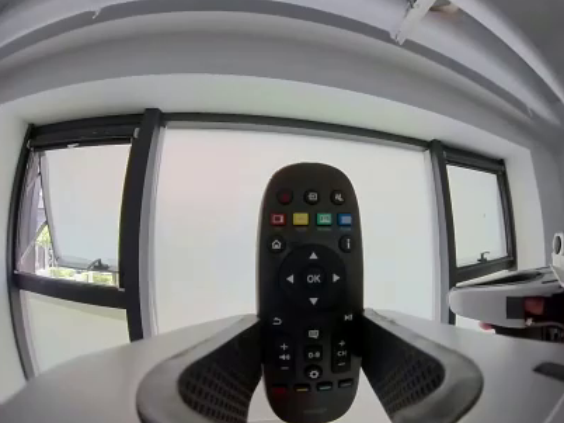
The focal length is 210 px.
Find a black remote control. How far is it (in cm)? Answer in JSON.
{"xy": [310, 226], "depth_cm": 9.1}
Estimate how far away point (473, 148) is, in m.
1.261
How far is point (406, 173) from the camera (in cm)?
122.8
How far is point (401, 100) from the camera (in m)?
0.868
